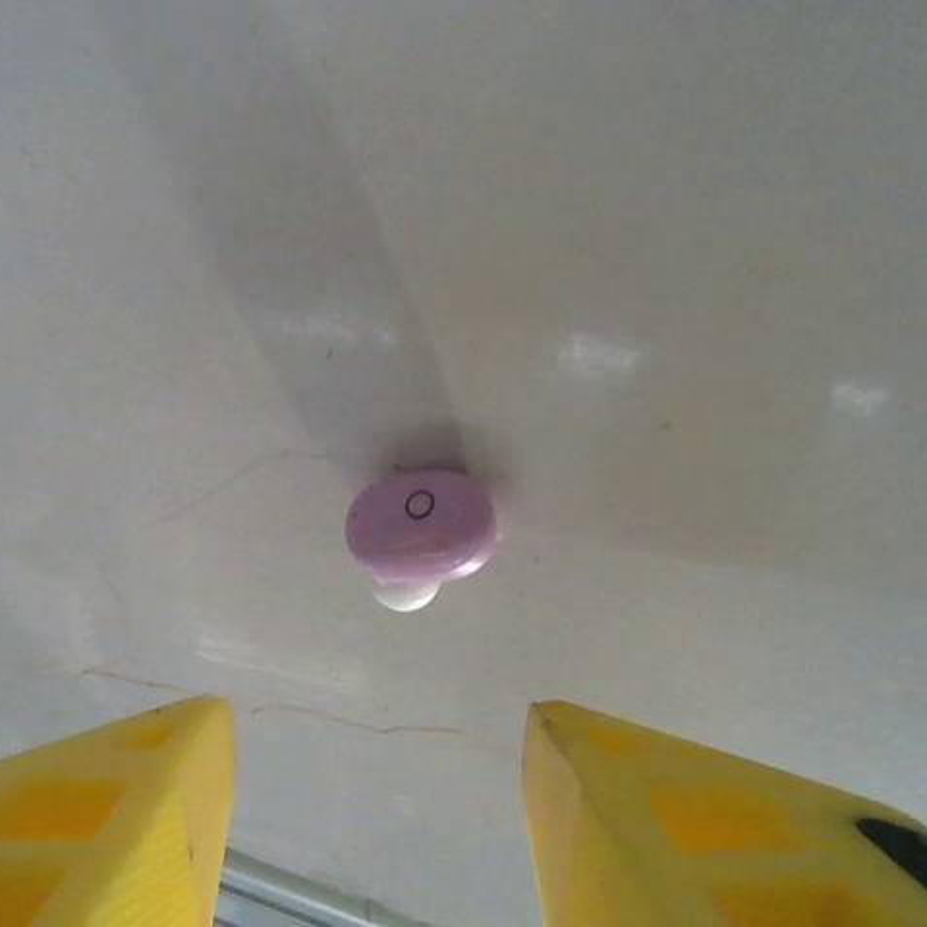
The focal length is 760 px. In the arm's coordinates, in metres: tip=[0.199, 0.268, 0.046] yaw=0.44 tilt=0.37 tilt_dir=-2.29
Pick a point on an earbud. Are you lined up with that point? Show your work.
Earbud: pixel (420, 526)
Where the gripper would land: (439, 589)
Offset right in the picture ≈ -0.003 m
Offset up in the picture ≈ 0.016 m
Picture right, in the arm's axes = (cos(yaw), sin(yaw)) = (cos(0.44), sin(0.44)) = (0.905, 0.426)
Picture up, in the arm's axes = (-sin(yaw), cos(yaw)) = (-0.426, 0.905)
Move = offset right × picture right + offset up × picture up = -0.003 × (0.905, 0.426) + 0.016 × (-0.426, 0.905) = (-0.010, 0.013) m
Target = tip + move = (0.199, 0.268) + (-0.010, 0.013) = (0.189, 0.281) m
Distance to move = √((-0.010)² + 0.013²) = 0.016 m
Lined up (within 0.02 m)? 0.016 < 0.02, so yes
